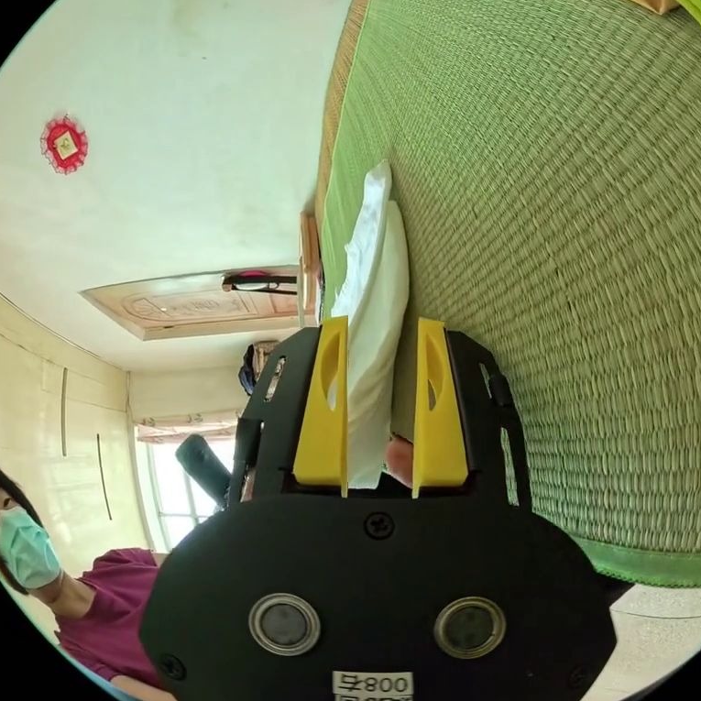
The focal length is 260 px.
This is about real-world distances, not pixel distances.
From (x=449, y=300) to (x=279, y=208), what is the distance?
1111 mm

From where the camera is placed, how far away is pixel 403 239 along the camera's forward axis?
0.227 metres

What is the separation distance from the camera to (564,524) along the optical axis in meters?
0.077

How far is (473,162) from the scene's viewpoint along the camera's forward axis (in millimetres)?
121

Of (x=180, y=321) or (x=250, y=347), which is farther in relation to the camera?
(x=250, y=347)

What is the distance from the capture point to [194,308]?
1.861 metres

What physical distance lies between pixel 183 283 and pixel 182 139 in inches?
40.97

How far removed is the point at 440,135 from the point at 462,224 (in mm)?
82

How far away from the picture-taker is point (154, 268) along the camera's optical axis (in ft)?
4.053

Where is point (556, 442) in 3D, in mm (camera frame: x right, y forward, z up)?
(91, 88, -44)

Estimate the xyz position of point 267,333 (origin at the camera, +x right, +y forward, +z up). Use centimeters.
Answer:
(-79.8, 239.6, 15.7)

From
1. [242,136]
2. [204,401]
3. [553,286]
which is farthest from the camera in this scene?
[204,401]

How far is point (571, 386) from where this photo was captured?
0.082m

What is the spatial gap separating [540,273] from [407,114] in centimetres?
22.8

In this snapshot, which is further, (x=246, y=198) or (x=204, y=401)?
(x=204, y=401)

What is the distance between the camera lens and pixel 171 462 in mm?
2964

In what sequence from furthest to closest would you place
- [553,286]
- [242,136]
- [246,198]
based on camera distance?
1. [246,198]
2. [242,136]
3. [553,286]

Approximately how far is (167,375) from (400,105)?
12.562 feet

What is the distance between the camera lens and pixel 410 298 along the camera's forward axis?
23.0 cm

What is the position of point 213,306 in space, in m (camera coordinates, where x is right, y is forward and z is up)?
(-1.096, 1.878, 0.327)

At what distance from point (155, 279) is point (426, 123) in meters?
1.770

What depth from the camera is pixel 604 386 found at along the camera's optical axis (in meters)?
0.066
